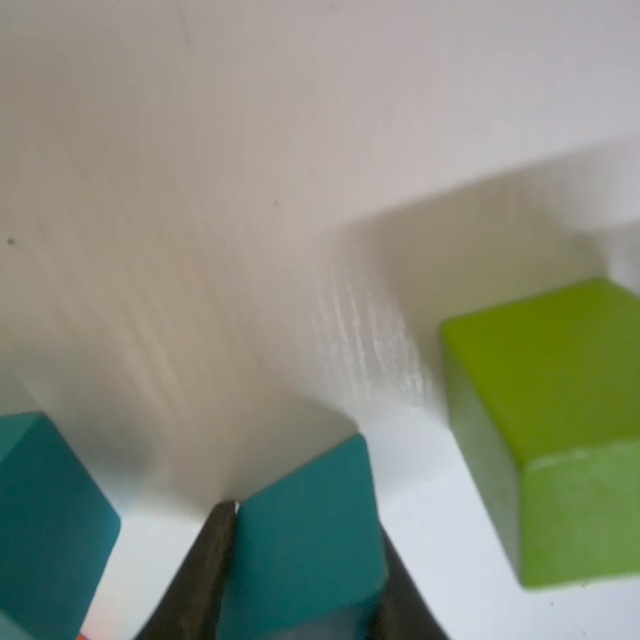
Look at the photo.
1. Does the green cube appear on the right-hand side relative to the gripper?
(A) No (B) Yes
B
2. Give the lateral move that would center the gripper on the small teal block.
0.2 cm right
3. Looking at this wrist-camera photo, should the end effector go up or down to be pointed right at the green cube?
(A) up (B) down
A
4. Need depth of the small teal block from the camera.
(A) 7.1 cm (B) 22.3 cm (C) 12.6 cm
A
